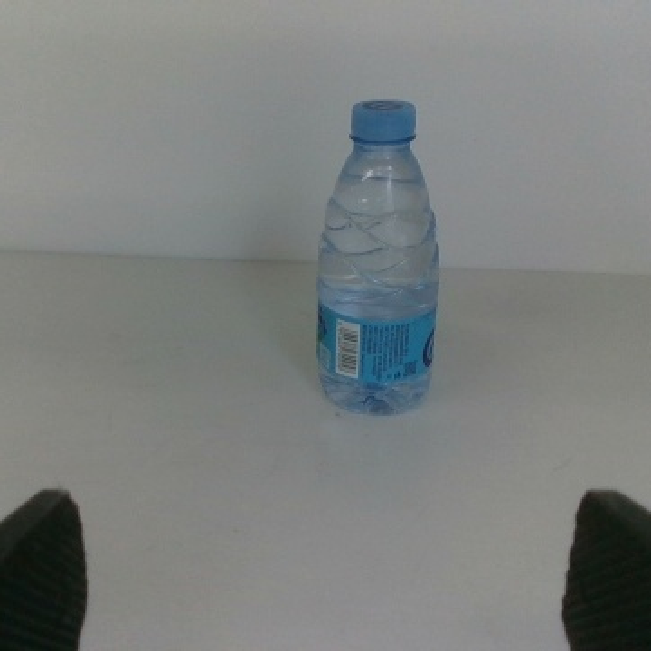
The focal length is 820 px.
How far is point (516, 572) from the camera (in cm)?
34.1
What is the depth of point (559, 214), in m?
0.612
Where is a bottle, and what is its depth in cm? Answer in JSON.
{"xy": [378, 283], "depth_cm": 41.5}
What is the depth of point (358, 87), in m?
0.586
